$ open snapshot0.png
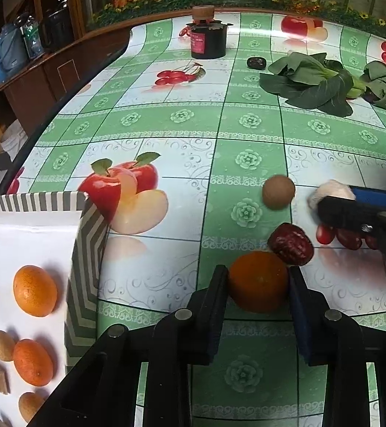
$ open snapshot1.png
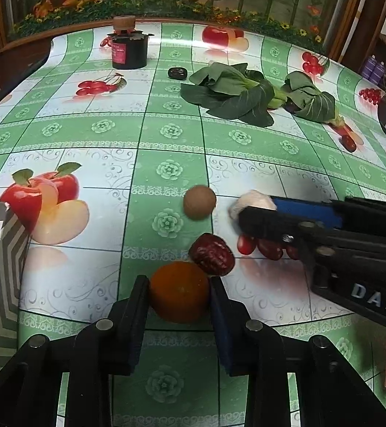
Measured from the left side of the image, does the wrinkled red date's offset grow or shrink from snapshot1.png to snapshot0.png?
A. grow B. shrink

A. grow

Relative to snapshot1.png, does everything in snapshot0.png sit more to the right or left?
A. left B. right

B. right

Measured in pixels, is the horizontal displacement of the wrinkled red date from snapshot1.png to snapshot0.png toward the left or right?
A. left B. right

B. right

